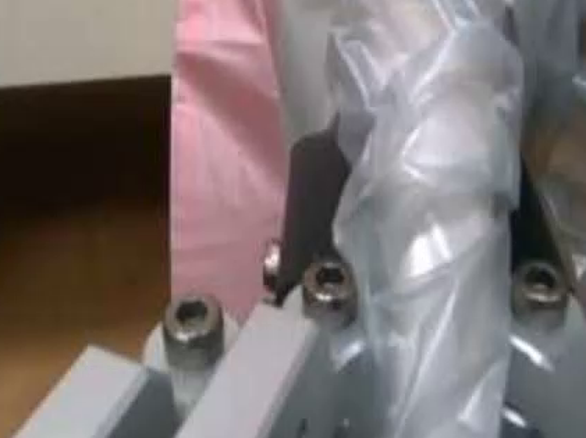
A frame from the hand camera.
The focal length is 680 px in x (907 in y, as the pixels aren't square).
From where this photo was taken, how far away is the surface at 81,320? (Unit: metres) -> Around 0.528 m.
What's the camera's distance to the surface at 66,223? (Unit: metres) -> Roughly 0.597 m from the viewpoint.
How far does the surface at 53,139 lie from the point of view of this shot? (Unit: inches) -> I'd say 26.1 in.
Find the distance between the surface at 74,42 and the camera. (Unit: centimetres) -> Around 29.8 cm.
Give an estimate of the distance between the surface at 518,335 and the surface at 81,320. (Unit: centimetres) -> They're about 47.3 cm apart.
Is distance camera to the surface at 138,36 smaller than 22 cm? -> No.
